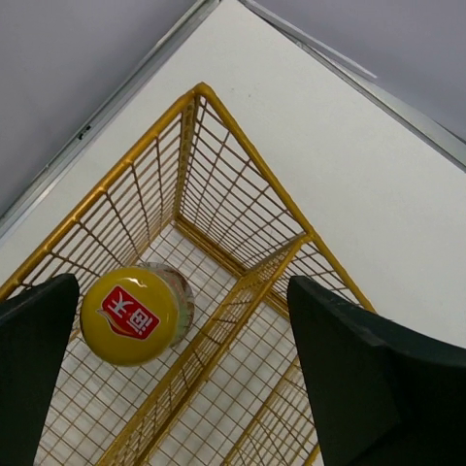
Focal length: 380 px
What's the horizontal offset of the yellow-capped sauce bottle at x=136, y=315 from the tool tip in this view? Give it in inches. 0.5 in left.
